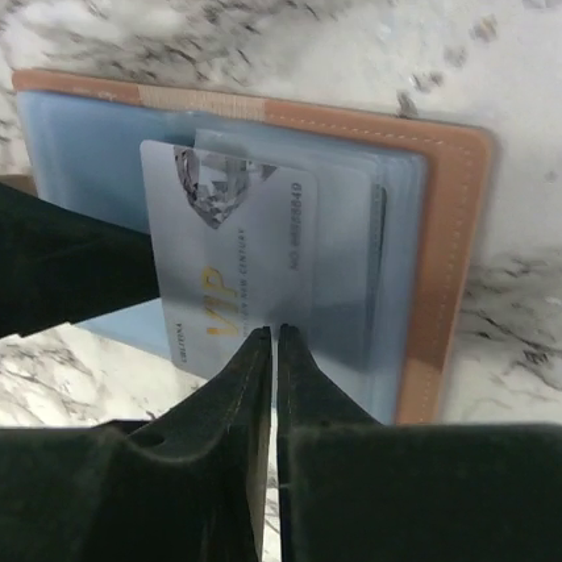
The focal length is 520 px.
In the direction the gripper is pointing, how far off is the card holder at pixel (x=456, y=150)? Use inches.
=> 0.6in
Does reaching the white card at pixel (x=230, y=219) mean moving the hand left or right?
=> Left
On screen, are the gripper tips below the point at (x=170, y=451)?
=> No
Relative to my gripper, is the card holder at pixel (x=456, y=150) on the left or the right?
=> Right
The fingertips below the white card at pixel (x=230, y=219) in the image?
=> Yes
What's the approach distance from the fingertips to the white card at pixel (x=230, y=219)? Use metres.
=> 0.020m
